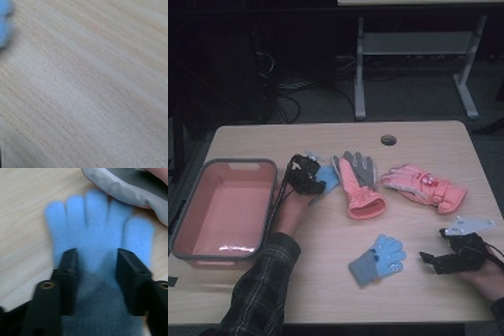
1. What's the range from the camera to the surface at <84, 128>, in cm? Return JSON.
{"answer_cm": 11.2}
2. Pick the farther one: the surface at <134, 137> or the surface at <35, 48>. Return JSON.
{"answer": "surface at <35, 48>"}
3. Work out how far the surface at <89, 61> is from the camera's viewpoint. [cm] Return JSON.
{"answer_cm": 13.0}
